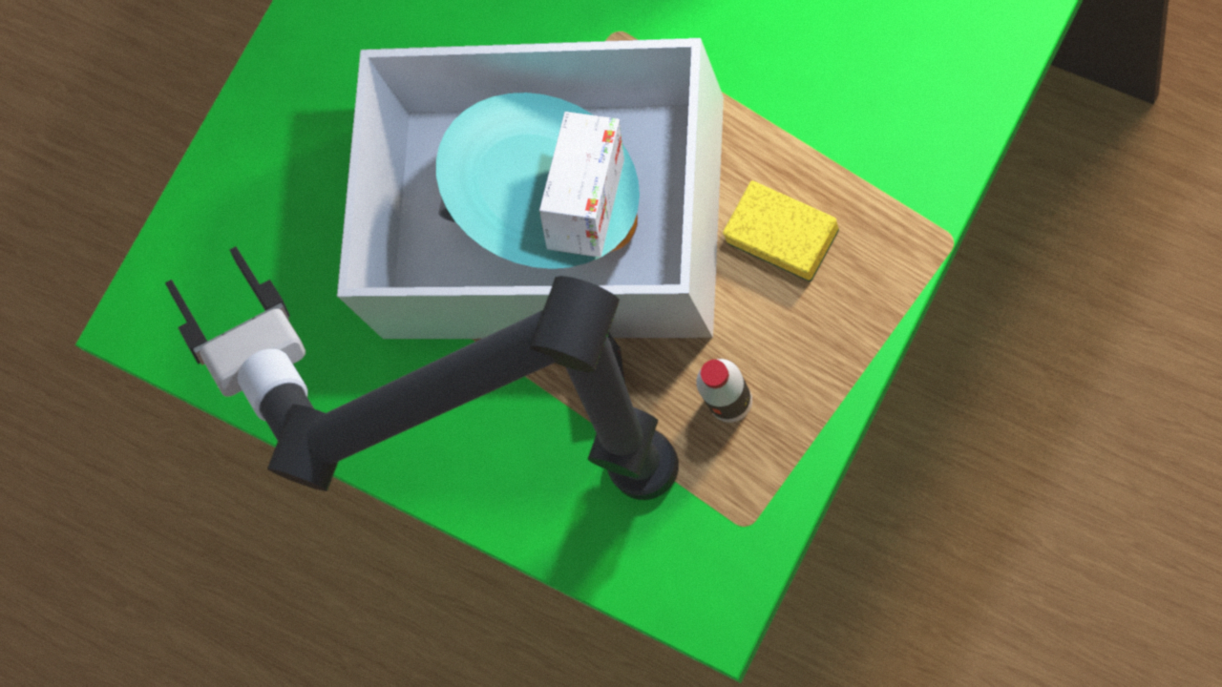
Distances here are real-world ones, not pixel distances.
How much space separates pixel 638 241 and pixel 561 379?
18.7cm

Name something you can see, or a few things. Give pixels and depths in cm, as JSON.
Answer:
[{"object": "sponge", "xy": [781, 231], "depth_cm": 244.1}, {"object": "plate", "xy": [513, 177], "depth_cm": 242.9}]

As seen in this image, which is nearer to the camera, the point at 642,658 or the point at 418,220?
the point at 418,220

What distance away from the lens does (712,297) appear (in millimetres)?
2460

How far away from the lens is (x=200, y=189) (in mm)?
2653

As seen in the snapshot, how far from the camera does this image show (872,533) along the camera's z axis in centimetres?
328.8

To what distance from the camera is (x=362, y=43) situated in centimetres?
266.5

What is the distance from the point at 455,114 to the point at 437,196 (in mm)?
107

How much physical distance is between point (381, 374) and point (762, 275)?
0.469m

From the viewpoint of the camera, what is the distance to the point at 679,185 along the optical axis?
252.0cm

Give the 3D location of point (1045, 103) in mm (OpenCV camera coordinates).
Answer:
(702, -388, 3428)

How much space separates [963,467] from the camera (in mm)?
3289

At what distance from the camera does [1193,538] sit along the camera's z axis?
3.188m

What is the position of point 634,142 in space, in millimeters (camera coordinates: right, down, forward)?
(28, -241, 2547)

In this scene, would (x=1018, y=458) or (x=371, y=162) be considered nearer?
(x=371, y=162)

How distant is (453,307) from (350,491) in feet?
3.748

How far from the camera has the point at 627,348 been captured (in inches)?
97.58

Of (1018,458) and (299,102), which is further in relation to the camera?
(1018,458)
